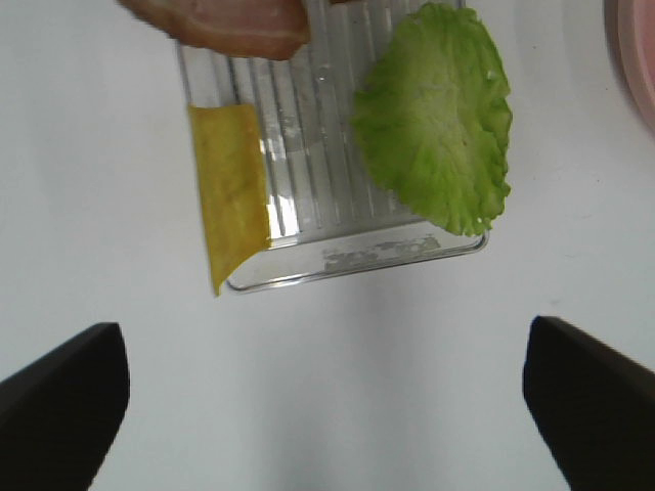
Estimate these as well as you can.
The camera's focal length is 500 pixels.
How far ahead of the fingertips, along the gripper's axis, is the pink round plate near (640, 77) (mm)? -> about 164 millimetres
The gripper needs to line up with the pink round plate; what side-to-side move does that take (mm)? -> right 162 millimetres
